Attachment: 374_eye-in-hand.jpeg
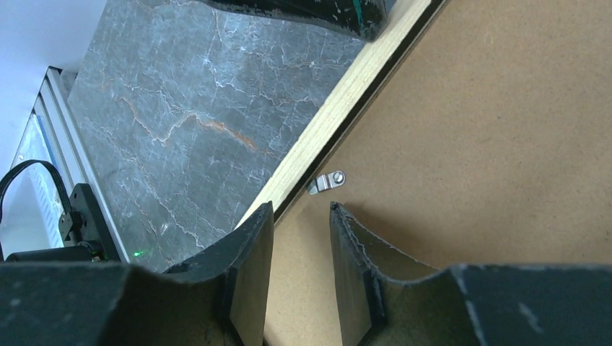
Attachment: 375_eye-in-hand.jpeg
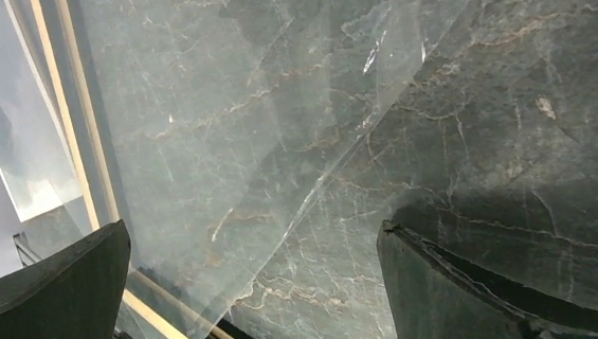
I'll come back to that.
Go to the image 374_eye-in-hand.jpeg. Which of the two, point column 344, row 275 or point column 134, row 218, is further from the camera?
Probably point column 134, row 218.
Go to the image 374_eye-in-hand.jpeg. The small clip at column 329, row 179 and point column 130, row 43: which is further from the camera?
Point column 130, row 43 is the farther one.
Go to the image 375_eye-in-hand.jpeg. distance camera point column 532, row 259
Point column 532, row 259 sits about 4.9 inches away.
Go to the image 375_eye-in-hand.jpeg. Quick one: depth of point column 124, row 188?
I'd estimate 11.7 inches.
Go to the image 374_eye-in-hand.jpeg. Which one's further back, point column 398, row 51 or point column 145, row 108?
Point column 145, row 108, by depth.
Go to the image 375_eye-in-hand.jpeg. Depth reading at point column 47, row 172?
It's 15.8 inches away.
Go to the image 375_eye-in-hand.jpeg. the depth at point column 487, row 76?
I'd estimate 4.7 inches.
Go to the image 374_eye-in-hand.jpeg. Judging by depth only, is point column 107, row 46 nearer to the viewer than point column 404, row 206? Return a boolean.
false
